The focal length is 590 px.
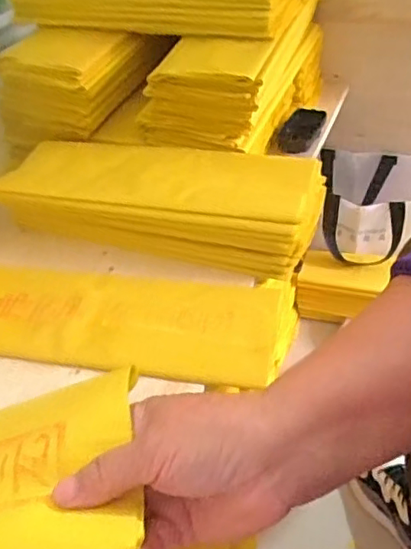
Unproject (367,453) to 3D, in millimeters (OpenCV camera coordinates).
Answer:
(76, 85, 275)

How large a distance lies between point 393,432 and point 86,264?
493mm

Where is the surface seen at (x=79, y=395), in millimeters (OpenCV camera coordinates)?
(-70, 67, 327)

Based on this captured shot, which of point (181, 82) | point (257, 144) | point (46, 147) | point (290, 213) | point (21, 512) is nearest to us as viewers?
point (21, 512)

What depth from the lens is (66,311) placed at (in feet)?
2.00

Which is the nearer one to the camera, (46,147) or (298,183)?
(298,183)

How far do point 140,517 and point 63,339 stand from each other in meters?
0.34

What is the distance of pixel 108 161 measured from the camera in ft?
2.24

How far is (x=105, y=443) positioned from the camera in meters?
0.30

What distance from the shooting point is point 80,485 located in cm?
27.8

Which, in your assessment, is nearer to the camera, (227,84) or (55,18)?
(227,84)

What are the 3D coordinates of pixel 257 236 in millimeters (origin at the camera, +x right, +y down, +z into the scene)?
(54, -39, 598)

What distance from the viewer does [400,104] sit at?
3.448 feet

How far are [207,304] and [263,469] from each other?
336 millimetres

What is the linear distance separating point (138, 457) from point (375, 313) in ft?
0.45

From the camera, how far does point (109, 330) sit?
0.58 m

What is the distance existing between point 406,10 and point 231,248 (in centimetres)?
56.2

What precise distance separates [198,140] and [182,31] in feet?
0.48

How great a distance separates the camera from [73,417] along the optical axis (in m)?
0.31

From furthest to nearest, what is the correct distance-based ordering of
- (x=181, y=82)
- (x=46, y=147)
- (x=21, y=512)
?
(x=46, y=147)
(x=181, y=82)
(x=21, y=512)

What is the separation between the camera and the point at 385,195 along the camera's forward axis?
1229 millimetres

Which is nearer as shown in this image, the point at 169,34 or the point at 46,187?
the point at 46,187

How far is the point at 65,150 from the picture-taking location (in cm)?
74.0
